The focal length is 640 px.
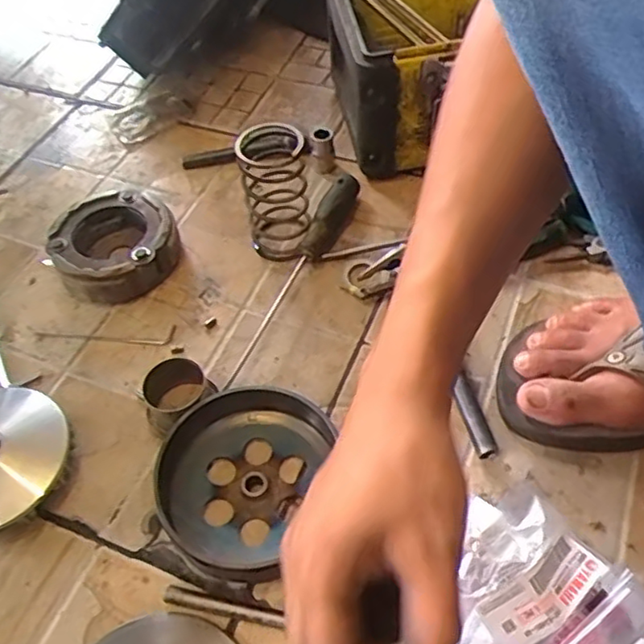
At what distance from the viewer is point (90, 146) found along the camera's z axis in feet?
2.119

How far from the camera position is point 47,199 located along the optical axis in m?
0.602

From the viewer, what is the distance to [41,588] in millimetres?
390

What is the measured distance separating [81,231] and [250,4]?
342mm

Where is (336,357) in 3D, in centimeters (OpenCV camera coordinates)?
(1.1, 2.7, 48.0)

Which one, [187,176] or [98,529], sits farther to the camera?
[187,176]

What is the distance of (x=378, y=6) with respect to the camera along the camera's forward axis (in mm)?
592

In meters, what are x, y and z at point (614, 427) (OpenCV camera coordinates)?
(0.191, 0.069, 0.417)

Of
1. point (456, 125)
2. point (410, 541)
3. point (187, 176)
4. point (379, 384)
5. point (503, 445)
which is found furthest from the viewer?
point (187, 176)

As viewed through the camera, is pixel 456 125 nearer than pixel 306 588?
No

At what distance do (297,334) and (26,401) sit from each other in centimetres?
19.9

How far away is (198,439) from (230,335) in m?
0.100

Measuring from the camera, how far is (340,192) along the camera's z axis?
55.3 centimetres

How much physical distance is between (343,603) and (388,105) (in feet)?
1.325

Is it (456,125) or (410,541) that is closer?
(410,541)

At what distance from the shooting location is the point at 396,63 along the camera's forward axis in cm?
50.0

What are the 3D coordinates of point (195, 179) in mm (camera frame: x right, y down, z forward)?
(-121, -136, 608)

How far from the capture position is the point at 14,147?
0.641 meters

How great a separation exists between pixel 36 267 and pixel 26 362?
97 millimetres

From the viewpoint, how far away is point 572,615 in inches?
13.72

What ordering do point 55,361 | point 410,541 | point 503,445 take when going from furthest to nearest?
1. point 55,361
2. point 503,445
3. point 410,541

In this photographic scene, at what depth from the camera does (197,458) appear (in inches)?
16.58

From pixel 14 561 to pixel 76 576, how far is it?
4.4 cm
